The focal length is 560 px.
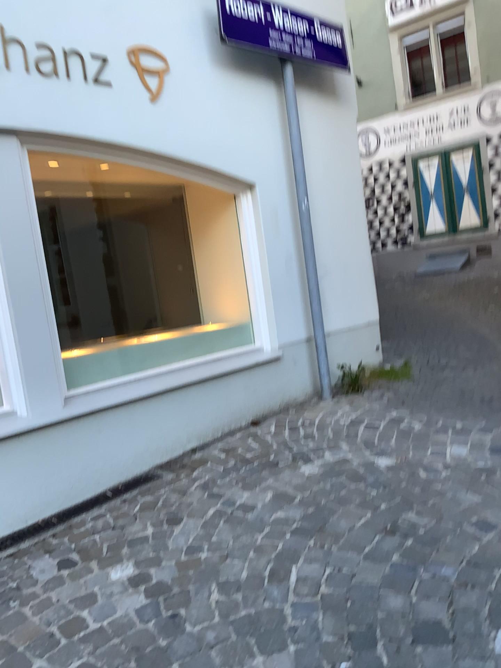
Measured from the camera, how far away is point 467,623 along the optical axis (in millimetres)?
1688

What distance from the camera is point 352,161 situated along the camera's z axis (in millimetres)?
4496

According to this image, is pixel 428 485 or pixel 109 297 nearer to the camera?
pixel 428 485

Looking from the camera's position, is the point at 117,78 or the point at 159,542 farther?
the point at 117,78

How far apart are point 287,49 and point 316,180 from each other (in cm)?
90

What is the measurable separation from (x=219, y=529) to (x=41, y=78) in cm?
228

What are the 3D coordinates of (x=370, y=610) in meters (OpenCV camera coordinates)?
(0.38, 0.90, 1.76)

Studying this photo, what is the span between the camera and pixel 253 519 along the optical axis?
234 centimetres

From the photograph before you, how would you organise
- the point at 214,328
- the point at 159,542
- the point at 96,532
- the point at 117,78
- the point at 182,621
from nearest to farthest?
the point at 182,621
the point at 159,542
the point at 96,532
the point at 117,78
the point at 214,328

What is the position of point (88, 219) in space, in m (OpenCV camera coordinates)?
(-1.09, -0.73, 3.79)

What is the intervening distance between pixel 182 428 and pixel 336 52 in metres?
2.95

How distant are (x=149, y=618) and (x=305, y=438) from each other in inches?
55.4

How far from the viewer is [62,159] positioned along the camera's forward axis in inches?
118

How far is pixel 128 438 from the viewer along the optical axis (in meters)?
3.01

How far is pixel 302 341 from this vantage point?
13.1 ft

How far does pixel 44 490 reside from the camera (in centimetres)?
268

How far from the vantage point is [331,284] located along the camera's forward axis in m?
4.25

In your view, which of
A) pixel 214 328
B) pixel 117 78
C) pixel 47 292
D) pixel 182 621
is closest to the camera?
pixel 182 621

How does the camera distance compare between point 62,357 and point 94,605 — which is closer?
point 94,605

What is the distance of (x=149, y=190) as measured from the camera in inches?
157

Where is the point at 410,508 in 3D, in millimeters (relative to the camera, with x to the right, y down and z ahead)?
(650, 739, 2254)

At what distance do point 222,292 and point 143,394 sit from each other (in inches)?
46.7

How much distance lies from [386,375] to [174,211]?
2.06 meters
